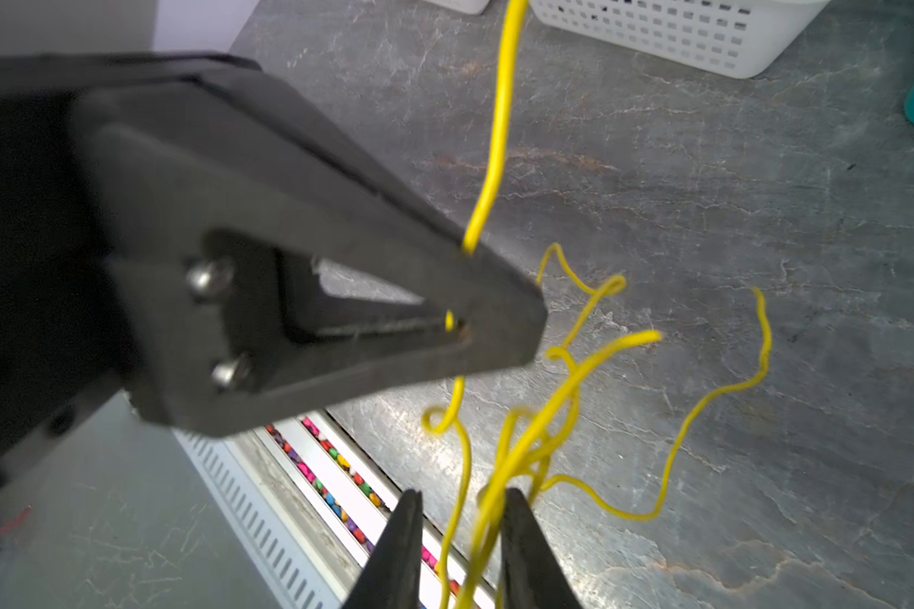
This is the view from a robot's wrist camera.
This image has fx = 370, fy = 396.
To point the jaws dead-on at the back-edge white basket @ column 721, row 27, how much should they move horizontally and vertically in the end effector's frame?

Right: 16.6 centimetres, then up: 12.5 centimetres.

After a 14 centimetres push forward along its pointing axis, is the end effector still shy of the back-edge white basket @ column 721, row 27?

Yes.

